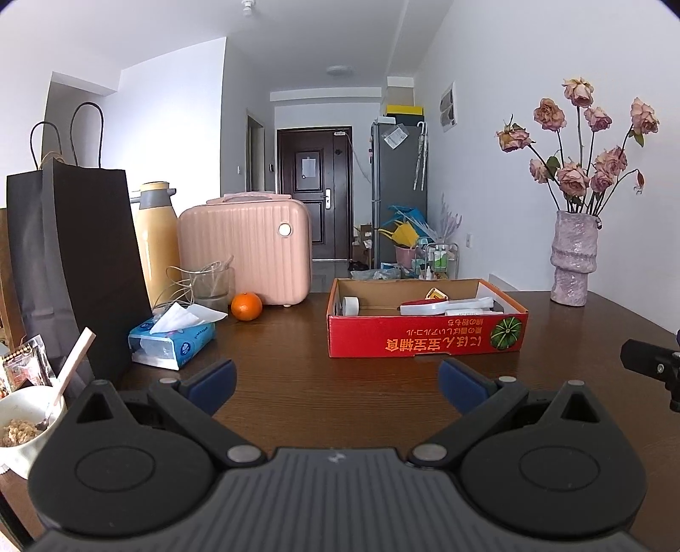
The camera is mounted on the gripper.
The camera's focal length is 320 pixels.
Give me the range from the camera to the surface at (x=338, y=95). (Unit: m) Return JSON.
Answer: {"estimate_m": 4.151}
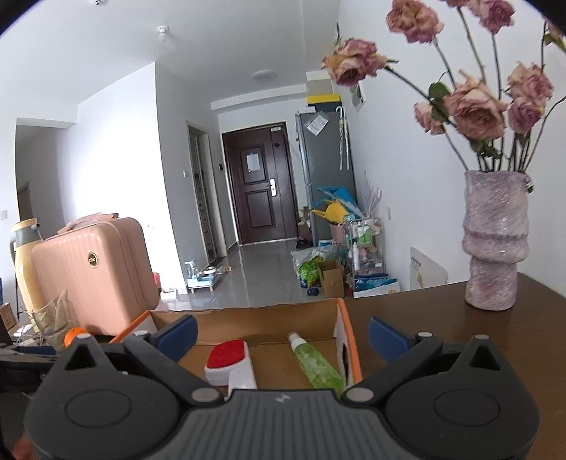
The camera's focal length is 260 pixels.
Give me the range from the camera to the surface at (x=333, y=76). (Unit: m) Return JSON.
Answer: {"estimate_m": 0.250}
